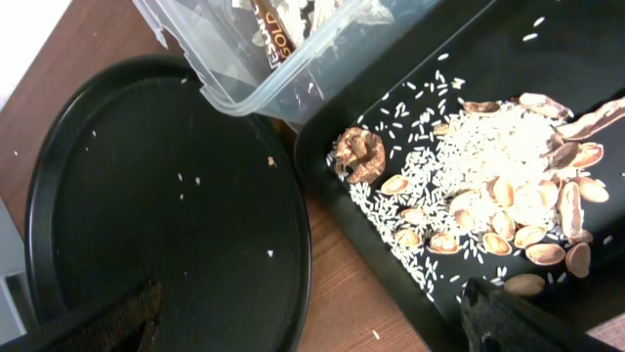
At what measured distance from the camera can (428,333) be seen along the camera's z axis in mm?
206

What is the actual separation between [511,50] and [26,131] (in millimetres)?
554

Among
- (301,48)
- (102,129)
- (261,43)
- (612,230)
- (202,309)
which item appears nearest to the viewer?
(301,48)

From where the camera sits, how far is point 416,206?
23.0 cm

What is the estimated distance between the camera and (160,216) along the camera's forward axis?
0.32 m

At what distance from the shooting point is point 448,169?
0.22 m

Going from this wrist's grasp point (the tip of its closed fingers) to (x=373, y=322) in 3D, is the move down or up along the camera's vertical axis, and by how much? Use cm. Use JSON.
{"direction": "down", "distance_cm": 7.8}

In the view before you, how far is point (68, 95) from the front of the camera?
38.7cm

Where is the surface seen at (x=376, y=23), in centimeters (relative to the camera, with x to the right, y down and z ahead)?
(4.8, -10.8, 22.5)

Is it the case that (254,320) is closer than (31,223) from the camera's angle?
Yes

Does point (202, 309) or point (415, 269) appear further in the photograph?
point (202, 309)

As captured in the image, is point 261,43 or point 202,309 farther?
point 202,309

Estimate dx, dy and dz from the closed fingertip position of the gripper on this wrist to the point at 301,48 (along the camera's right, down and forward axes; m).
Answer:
(-0.004, -0.096, 0.057)

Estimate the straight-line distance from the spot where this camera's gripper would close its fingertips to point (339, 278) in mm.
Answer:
168

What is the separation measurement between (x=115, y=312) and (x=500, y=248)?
0.22 meters

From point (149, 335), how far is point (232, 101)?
12.4 cm

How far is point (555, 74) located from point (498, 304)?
0.19 meters

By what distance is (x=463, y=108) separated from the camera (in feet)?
0.72

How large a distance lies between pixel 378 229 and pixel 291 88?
0.12 meters

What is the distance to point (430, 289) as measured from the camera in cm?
22.8

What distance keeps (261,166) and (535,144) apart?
204 millimetres

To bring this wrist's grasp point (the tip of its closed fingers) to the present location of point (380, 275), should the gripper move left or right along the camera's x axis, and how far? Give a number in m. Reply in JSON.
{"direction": "right", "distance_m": 0.048}

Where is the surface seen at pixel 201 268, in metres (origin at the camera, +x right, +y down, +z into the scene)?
(-0.103, 0.089, 0.302)

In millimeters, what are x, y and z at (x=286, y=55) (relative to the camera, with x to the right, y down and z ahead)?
(-16, -83, 219)

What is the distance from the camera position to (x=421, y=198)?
0.23 metres

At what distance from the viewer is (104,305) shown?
71 mm

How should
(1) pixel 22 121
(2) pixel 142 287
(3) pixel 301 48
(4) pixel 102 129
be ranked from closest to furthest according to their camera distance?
(2) pixel 142 287, (3) pixel 301 48, (4) pixel 102 129, (1) pixel 22 121
